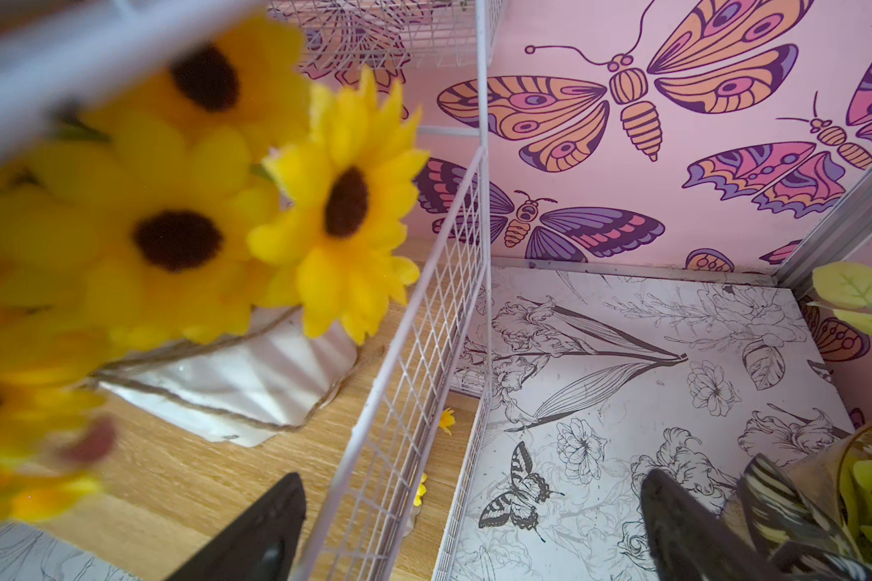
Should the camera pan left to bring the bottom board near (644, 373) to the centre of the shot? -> No.
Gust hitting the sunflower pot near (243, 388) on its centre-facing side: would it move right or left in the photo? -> Left.
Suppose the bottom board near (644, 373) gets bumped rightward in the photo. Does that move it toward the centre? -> No.
